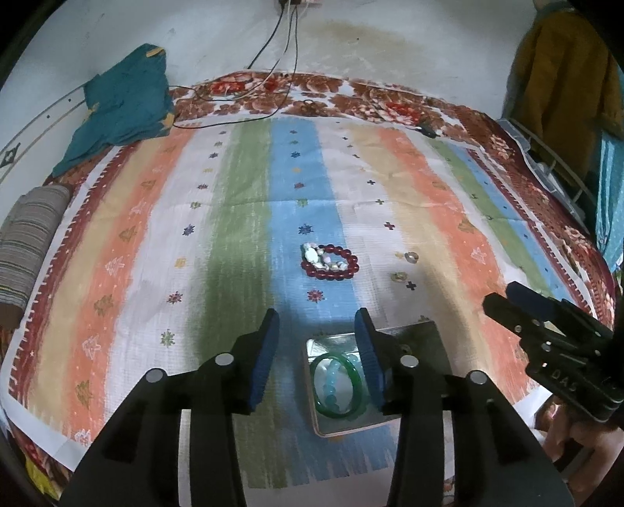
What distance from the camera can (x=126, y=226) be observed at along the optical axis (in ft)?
1.064

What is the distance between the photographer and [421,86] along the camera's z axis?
32.13 inches

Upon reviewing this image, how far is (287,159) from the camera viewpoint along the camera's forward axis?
485mm

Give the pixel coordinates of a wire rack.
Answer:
(564, 160)

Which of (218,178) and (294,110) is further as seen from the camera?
(294,110)

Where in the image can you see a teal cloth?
(124,101)

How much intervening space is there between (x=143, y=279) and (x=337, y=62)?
100.1 cm

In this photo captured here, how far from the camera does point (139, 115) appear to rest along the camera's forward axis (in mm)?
504

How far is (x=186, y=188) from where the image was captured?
0.393 m

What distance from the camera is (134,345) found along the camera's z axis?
216 mm

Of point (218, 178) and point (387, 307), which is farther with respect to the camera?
point (218, 178)

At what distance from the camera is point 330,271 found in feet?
1.072

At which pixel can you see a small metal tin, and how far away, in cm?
(422, 337), 23.5 cm

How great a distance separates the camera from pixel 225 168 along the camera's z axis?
44.3cm

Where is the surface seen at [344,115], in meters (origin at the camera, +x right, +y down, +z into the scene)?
(0.095, -0.470, 0.689)

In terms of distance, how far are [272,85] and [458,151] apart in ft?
2.420

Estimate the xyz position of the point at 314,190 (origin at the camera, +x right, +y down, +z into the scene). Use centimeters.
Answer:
(-0.3, -12.4, 42.9)

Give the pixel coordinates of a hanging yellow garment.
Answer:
[562, 62]

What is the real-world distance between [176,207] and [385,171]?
0.437 metres

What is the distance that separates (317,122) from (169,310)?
63.0 cm

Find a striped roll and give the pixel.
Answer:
(27, 238)

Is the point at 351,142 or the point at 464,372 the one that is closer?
the point at 464,372

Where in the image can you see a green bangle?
(337, 383)
